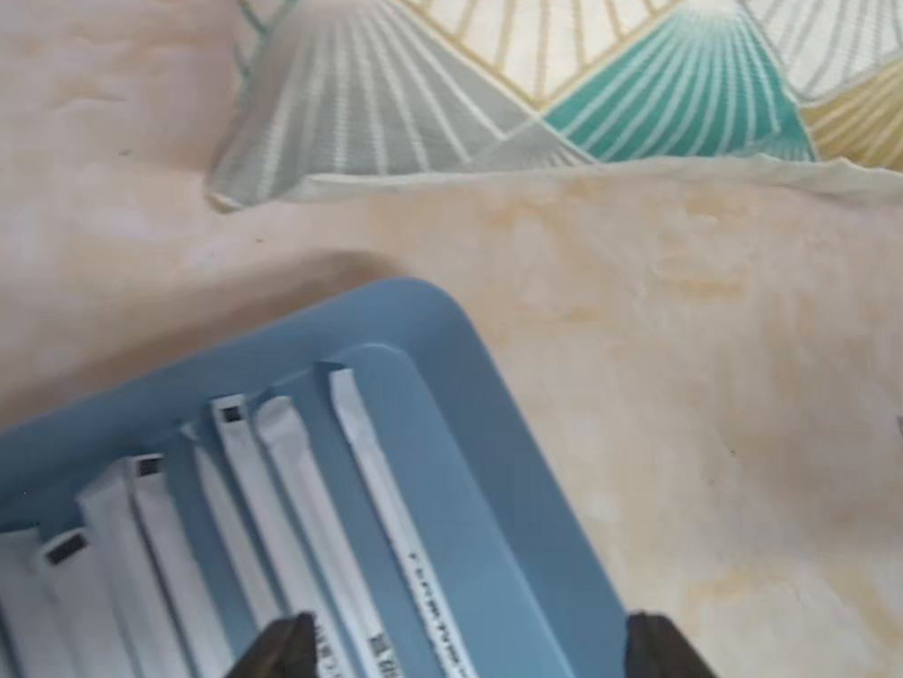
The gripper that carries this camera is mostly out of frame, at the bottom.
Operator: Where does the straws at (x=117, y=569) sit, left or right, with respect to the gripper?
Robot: left
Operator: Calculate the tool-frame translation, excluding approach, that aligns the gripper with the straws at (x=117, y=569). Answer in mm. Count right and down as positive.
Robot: -103, 57
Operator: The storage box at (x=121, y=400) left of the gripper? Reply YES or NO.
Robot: YES
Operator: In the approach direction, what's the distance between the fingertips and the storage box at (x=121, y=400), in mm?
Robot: 80
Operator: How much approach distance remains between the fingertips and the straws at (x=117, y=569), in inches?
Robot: 2.5
